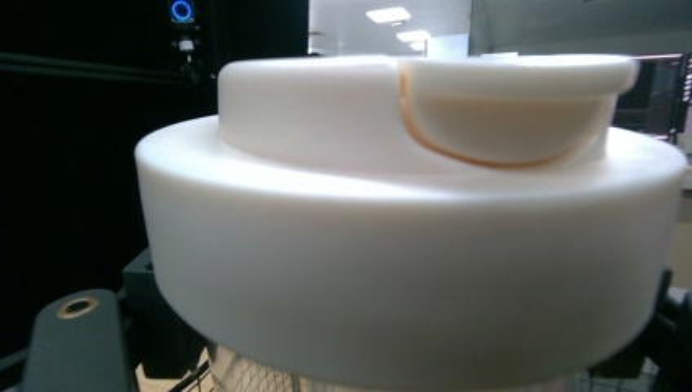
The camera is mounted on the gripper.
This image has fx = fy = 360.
<question>In this photo, does the spot at (111, 115) lie less than 95 inches from the point the shot was taken from?
a) Yes b) No</question>
<answer>a)</answer>
<question>How far is the spot at (103, 126) from me, looking through this camera?
a) 39.0 inches b) 65.2 inches</question>
<answer>a)</answer>
<question>Distance, the spot at (103, 126) to the spot at (510, 17)?
a) 32.7 inches b) 103.5 inches c) 58.2 inches d) 18.4 inches</question>
<answer>b)</answer>
<question>Looking at this photo, what's the depth of the spot at (204, 110)?
a) 51.1 inches b) 237.8 inches c) 110.2 inches</question>
<answer>a)</answer>
<question>Out of the spot at (56, 79) and the spot at (510, 17), which one is the farther away?
a) the spot at (510, 17) b) the spot at (56, 79)</question>
<answer>a)</answer>
<question>Checking: how far is the spot at (505, 28) from my camera right now?
a) 61.4 inches b) 99.9 inches c) 37.7 inches</question>
<answer>b)</answer>
<question>Depth to the spot at (59, 118), please.
a) 34.9 inches b) 62.8 inches</question>
<answer>a)</answer>
<question>How far is the spot at (59, 118) located from the spot at (111, 115)?
a) 8.3 inches b) 5.4 inches</question>
<answer>b)</answer>
